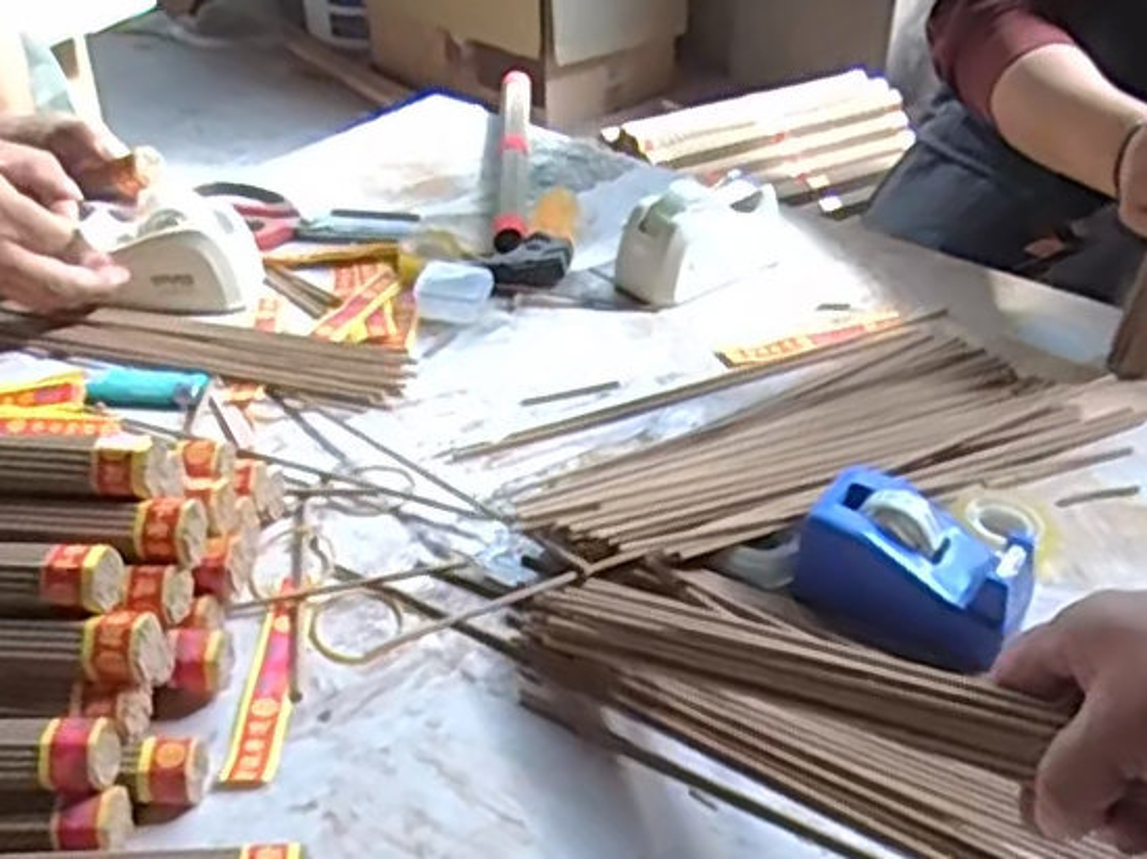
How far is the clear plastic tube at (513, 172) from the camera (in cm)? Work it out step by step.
Opposite edges: (519, 70), (507, 251)
True size ~ 14.3 cm
Size in the image = sqrt((519 - 507)**2 + (251 - 70)**2) = 181 px
Focal length ~ 1230 px
Distance = focal length * true size / size in the image = 1230 * 14.3 / 181 = 97.2 cm
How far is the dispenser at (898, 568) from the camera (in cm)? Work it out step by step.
Opposite edges: (802, 521), (1023, 619)
True size ~ 11.0 cm
Size in the image = sqrt((1023 - 802)**2 + (619 - 521)**2) = 242 px
Distance = focal length * true size / size in the image = 1230 * 11.0 / 242 = 55.9 cm
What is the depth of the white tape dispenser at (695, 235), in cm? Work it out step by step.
Opposite edges: (619, 242), (779, 242)
True size ~ 10.8 cm
Size in the image = 779 - 619 = 160 px
Distance = focal length * true size / size in the image = 1230 * 10.8 / 160 = 83.0 cm
